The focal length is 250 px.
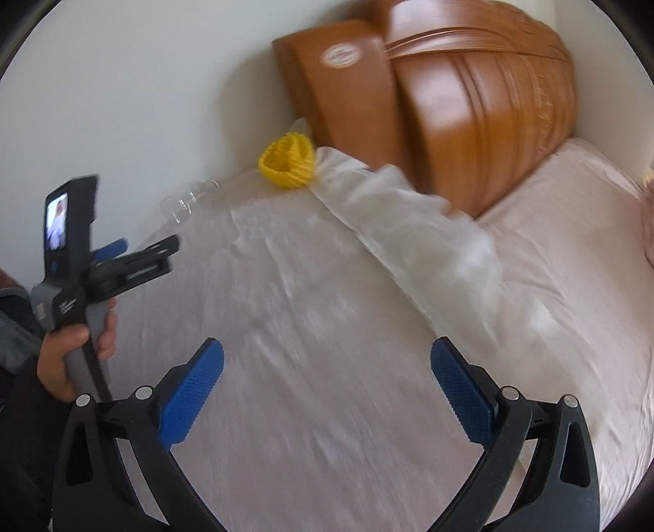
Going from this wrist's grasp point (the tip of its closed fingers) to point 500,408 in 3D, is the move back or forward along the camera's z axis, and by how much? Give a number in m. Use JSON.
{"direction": "back", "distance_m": 0.071}

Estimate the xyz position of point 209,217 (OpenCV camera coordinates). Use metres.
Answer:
(-0.168, -0.074, 0.331)

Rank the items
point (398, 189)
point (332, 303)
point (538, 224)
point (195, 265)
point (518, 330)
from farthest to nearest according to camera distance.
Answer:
1. point (538, 224)
2. point (195, 265)
3. point (398, 189)
4. point (332, 303)
5. point (518, 330)

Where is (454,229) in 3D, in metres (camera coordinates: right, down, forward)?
(0.110, -0.034, 0.194)

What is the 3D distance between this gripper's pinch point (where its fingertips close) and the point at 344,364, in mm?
61

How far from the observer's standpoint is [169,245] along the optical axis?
0.206 meters

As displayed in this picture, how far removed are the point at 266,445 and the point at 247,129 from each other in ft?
1.393

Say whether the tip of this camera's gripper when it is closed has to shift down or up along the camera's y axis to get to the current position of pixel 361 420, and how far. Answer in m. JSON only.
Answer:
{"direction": "down", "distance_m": 0.069}

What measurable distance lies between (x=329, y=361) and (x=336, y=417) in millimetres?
43

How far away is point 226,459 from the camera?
0.151 m

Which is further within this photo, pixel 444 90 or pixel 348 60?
pixel 444 90

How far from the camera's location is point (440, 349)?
3.96 inches

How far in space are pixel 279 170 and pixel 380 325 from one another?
0.739ft

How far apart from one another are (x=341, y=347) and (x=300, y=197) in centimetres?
18.7

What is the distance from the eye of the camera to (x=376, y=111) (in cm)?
31.7

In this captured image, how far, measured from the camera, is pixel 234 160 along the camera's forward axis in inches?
15.05

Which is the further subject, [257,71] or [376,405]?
[257,71]

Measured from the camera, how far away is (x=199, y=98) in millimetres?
285

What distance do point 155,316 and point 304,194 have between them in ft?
0.783

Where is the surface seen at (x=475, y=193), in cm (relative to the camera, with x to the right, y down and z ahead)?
(34.1, -17.2, 48.4)

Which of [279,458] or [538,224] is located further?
[538,224]

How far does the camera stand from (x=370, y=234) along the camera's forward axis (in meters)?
0.232

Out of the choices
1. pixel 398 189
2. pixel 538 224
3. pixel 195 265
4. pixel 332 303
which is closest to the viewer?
pixel 332 303

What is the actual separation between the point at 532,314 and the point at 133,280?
0.306 metres

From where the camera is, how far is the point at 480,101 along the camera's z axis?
0.343 metres

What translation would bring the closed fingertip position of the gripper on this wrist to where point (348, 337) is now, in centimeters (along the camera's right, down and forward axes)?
(1.6, 1.6, 5.9)

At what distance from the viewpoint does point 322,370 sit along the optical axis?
0.589 ft
